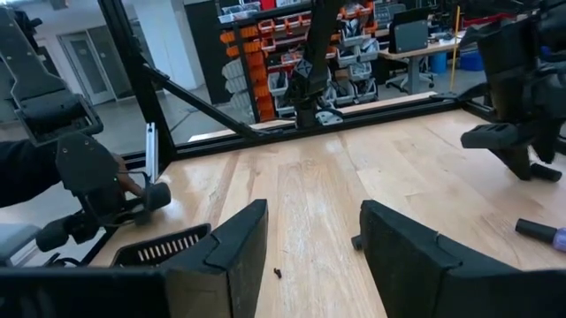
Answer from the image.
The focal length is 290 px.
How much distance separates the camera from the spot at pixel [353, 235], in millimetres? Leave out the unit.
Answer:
362
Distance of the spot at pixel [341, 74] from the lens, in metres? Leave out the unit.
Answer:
2.256
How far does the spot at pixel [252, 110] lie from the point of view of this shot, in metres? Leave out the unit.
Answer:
2.534
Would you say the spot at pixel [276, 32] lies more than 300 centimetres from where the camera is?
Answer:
No.
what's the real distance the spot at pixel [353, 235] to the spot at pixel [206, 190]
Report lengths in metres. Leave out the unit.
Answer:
0.306
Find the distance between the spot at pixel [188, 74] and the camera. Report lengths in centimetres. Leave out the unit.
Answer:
449.0
